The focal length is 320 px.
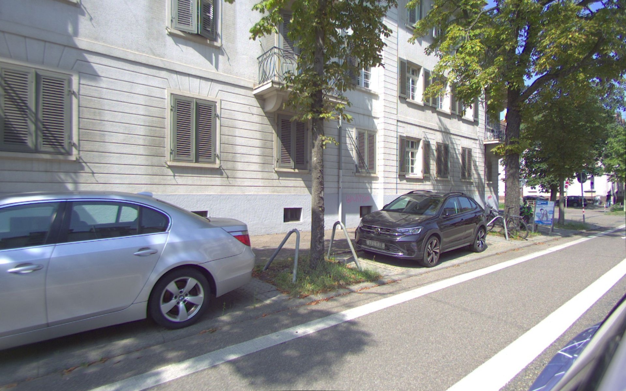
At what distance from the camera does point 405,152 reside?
14.2 metres

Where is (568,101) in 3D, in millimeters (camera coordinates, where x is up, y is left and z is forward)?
(3938, -11747, 14644)

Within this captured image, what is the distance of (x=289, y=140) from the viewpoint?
10.7 meters

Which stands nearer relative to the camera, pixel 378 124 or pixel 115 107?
pixel 115 107

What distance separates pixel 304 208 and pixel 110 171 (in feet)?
19.0

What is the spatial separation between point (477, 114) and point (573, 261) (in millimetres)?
13074

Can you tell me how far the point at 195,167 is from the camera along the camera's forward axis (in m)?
8.79

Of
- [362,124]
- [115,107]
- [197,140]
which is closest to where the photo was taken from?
[115,107]

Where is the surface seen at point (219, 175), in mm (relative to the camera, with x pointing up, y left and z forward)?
(437, 2560, 9255)

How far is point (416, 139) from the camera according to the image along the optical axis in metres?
15.2

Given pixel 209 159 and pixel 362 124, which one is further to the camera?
pixel 362 124

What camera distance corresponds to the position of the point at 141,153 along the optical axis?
7.99m

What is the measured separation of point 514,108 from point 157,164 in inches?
463

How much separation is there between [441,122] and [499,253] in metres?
9.37

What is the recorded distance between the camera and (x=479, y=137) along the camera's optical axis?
18710 millimetres

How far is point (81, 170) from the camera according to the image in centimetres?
725

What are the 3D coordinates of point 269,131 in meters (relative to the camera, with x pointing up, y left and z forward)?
(1.83, 1.25, 10.26)

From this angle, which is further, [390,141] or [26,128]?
[390,141]

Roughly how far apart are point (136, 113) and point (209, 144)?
6.28ft

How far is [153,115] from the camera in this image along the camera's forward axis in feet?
26.8

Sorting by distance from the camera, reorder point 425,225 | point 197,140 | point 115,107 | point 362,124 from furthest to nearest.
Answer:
point 362,124
point 197,140
point 115,107
point 425,225

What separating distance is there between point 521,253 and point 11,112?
1203 centimetres

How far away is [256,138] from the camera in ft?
32.7
